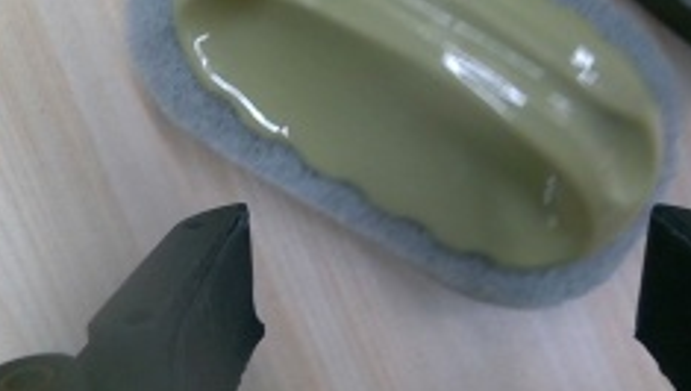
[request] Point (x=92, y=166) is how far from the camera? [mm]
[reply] Approximately 165 mm.
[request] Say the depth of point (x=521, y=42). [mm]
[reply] Approximately 130 mm.
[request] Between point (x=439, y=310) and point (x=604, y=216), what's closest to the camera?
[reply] Point (x=604, y=216).
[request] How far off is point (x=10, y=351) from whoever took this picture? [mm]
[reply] Approximately 163 mm.
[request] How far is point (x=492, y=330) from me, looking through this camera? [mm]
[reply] Approximately 170 mm.
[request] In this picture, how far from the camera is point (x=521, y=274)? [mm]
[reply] Approximately 149 mm.
